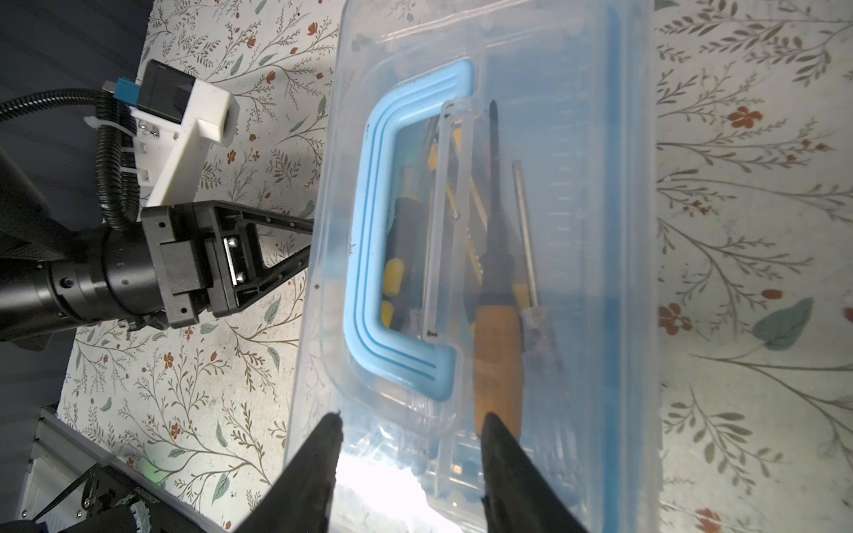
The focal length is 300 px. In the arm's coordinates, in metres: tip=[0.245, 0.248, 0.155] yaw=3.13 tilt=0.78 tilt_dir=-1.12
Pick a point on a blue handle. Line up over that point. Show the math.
Blue handle: at (364, 258)
Where the gripper would land: (486, 371)
Offset right in the image ≈ -0.029 m
Offset up in the image ≈ 0.059 m
Image right, in the arm's axes = (cos(yaw), sin(yaw)) = (cos(3.13), sin(3.13)) = (-1.000, 0.012)
Image up, in the arm's axes = (-sin(yaw), cos(yaw)) = (-0.012, -1.000)
Move = offset right · image right + offset up · image up = -0.029 · (-1.000, 0.012) + 0.059 · (-0.012, -1.000) = (0.028, -0.059) m
Target = tip + move = (0.245, 0.248) + (0.028, -0.059) = (0.273, 0.189) m
Length of the move = √(0.028² + (-0.059)²) = 0.065 m
Lined up to begin with (within 0.02 m)? 0.065 ≥ 0.02, so no
